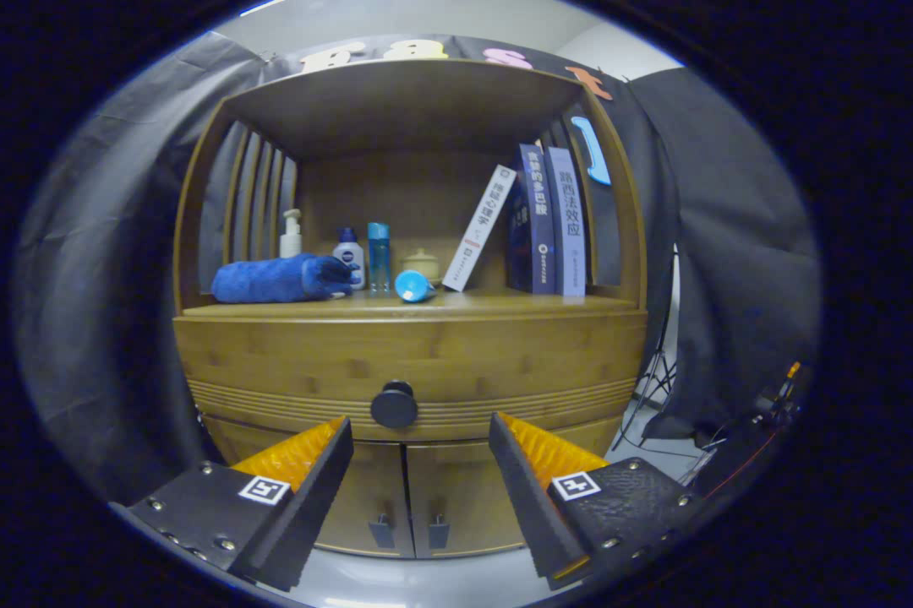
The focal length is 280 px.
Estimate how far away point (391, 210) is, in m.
0.564
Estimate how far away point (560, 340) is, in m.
0.231
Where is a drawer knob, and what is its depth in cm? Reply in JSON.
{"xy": [395, 405], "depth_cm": 21.1}
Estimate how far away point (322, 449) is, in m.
0.109
